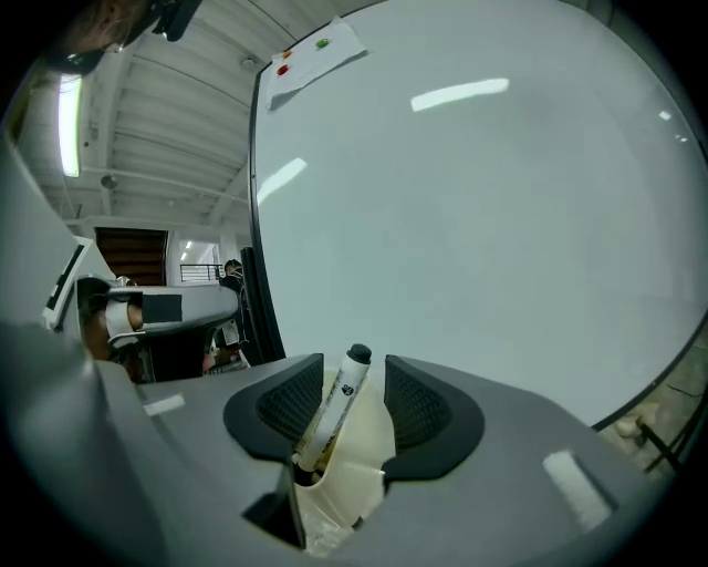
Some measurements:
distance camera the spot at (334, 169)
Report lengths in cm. 14.6
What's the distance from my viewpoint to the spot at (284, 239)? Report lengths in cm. 17.4
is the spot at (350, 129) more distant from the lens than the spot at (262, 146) no
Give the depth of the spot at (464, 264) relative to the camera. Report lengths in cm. 10.5
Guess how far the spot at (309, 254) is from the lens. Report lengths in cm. 16.1
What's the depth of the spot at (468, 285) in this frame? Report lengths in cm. 10.4
